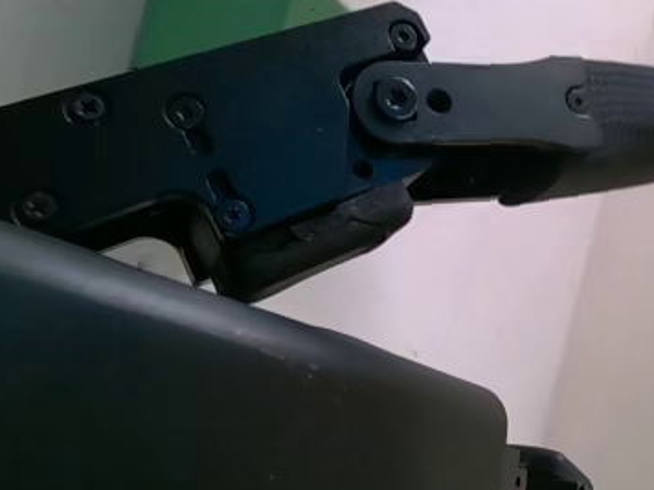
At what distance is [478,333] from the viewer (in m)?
0.44

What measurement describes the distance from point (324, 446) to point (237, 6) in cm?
13.8

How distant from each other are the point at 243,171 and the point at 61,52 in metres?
0.12

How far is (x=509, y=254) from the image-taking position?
1.512 ft

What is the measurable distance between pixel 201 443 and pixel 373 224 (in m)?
0.04

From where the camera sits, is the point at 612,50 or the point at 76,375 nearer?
the point at 76,375

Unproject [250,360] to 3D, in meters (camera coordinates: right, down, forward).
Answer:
(-0.007, 0.010, 0.067)

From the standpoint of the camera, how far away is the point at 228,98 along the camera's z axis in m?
0.09

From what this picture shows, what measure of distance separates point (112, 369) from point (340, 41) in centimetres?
5.0

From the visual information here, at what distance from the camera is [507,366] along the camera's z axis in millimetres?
495

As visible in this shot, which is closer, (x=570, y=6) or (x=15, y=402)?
(x=15, y=402)

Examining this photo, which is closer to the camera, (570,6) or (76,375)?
(76,375)

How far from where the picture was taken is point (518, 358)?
512 mm

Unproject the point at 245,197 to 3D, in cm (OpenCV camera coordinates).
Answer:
(-0.9, -0.5, 8.5)

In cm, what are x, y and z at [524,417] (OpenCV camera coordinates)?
(15.3, 13.5, 55.0)

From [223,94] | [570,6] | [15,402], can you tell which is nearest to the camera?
[15,402]

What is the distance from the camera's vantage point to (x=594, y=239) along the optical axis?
635 mm

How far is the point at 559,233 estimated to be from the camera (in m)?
0.54

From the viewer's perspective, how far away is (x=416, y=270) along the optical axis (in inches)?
14.13

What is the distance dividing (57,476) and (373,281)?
0.905 feet

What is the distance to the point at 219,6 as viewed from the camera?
0.608 ft

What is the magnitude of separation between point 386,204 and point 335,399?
0.03m

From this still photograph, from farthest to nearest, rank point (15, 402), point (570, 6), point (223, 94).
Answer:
point (570, 6) > point (223, 94) > point (15, 402)
